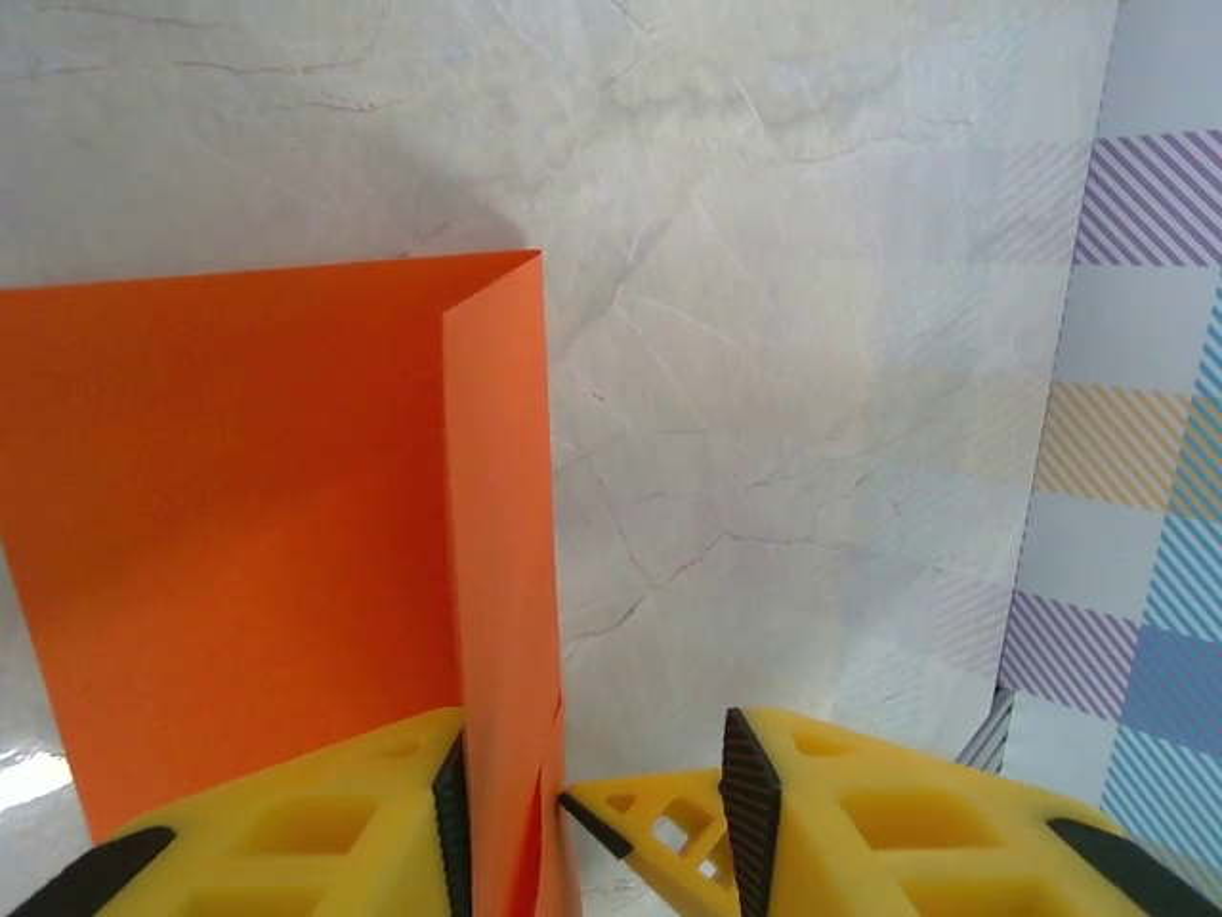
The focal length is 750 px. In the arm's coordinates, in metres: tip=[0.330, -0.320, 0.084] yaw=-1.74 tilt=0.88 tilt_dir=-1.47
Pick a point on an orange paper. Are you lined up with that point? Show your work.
Orange paper: at (277, 476)
Going straight down, the gripper lands at: (339, 607)
Offset right in the image ~ -0.008 m
Offset up in the image ~ 0.026 m
Image right, in the arm's axes = (cos(yaw), sin(yaw)) = (cos(-1.74), sin(-1.74)) = (-0.168, -0.986)
Image up, in the arm's axes = (-sin(yaw), cos(yaw)) = (0.986, -0.168)
Move = offset right * image right + offset up * image up = -0.008 * (-0.168, -0.986) + 0.026 * (0.986, -0.168) = (0.027, 0.004) m
New position = tip + move = (0.330, -0.320) + (0.027, 0.004) = (0.357, -0.316) m
Distance to move = sqrt(0.027**2 + 0.004**2) = 0.027 m
Lined up (within 0.02 m)? 0.027 >= 0.02, so no
